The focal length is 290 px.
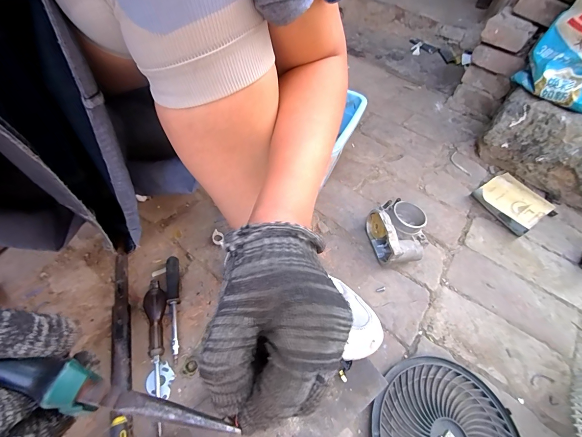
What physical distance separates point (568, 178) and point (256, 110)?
808 millimetres

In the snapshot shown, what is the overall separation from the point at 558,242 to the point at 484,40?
1.960 ft

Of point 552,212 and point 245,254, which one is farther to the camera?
point 552,212

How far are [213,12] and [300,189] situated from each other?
0.131 meters

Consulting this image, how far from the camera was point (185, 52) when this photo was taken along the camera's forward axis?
0.192m

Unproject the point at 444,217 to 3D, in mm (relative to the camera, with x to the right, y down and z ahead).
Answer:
(349, -2, 663)

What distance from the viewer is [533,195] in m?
0.719

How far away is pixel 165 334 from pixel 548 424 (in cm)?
57.6

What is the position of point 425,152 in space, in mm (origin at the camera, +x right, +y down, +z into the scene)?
(377, -185, 816)

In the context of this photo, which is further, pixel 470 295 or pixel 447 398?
pixel 470 295

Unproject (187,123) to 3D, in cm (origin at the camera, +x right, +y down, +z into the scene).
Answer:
(-8.5, -7.8, 24.0)

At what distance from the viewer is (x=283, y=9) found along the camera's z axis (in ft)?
0.620

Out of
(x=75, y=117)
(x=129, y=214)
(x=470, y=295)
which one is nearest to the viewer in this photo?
(x=75, y=117)

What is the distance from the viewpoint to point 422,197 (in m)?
0.697

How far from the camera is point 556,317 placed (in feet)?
1.752

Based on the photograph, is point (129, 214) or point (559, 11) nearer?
point (129, 214)

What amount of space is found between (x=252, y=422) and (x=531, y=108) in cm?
85.1

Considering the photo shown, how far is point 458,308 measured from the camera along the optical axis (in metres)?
0.525

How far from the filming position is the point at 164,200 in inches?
23.70

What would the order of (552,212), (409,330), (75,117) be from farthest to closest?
(552,212) > (409,330) > (75,117)

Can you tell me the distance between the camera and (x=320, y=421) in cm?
34.1

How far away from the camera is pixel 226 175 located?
291mm

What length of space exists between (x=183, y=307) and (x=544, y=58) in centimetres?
94.0
